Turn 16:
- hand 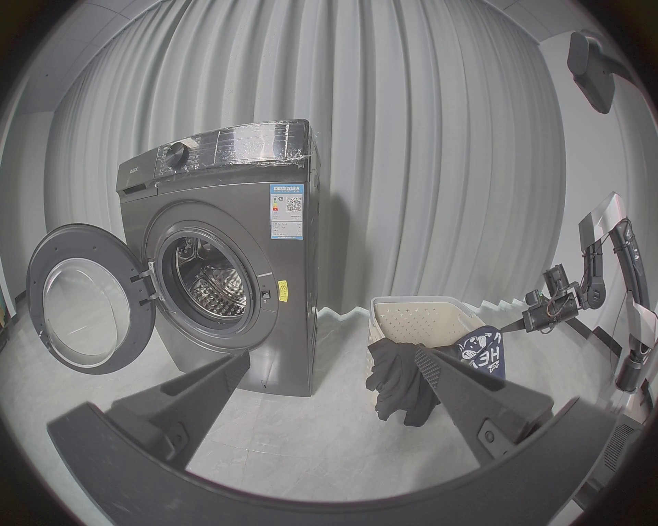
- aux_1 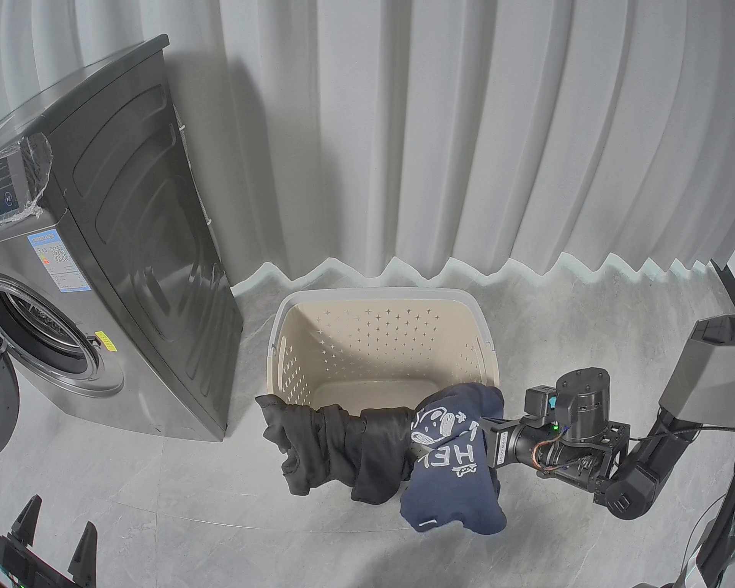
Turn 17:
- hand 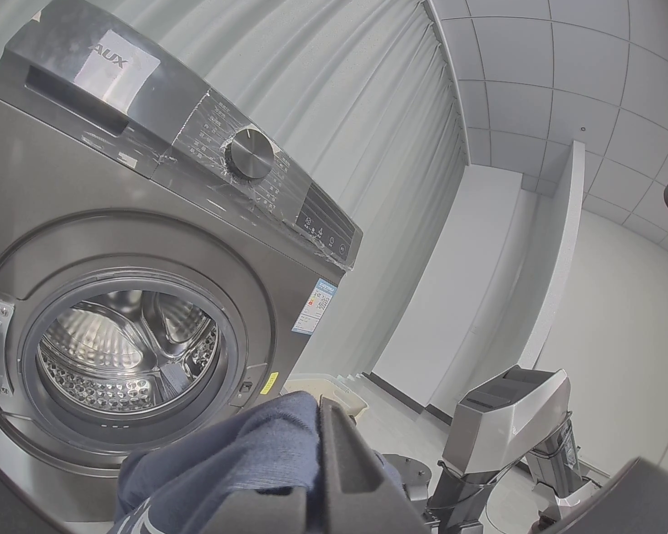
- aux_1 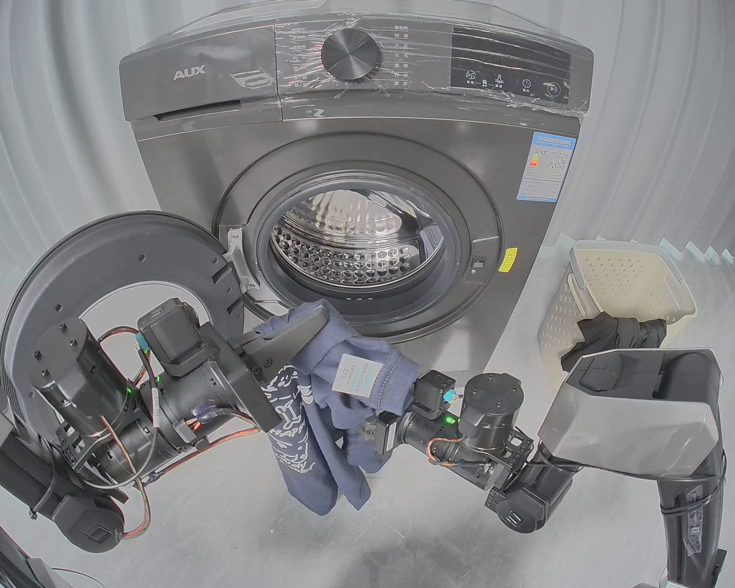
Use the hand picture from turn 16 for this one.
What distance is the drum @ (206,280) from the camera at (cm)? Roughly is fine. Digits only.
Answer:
70
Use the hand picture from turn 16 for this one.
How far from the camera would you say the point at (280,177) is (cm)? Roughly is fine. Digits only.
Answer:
31
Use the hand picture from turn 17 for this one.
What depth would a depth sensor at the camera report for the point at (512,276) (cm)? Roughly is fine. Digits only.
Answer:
227
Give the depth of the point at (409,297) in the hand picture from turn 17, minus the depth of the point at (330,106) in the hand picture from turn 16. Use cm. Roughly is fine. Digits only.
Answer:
180
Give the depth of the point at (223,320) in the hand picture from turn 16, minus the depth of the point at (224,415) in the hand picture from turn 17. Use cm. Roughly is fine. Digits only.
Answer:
15
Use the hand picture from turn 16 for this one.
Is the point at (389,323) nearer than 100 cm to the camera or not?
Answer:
Yes
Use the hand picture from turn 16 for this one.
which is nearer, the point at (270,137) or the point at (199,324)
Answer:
point at (270,137)
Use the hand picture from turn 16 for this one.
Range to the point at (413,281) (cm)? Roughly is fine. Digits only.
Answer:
99
